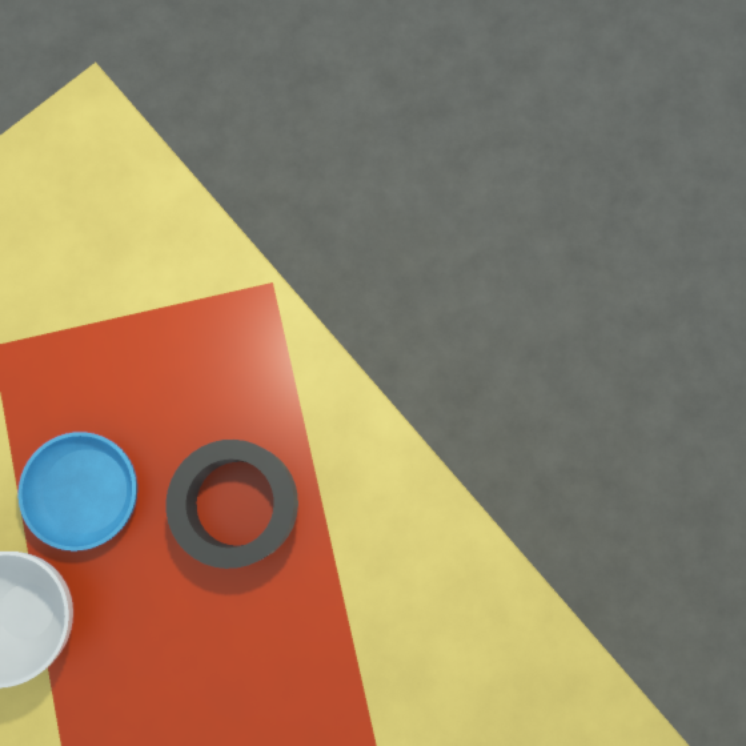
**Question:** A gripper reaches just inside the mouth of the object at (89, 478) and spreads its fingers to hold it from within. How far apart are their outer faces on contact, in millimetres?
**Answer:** 98

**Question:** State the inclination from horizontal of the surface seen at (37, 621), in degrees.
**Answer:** 0

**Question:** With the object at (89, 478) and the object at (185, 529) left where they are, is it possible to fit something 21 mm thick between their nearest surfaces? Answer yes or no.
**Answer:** Yes.

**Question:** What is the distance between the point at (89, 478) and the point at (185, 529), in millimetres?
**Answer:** 117

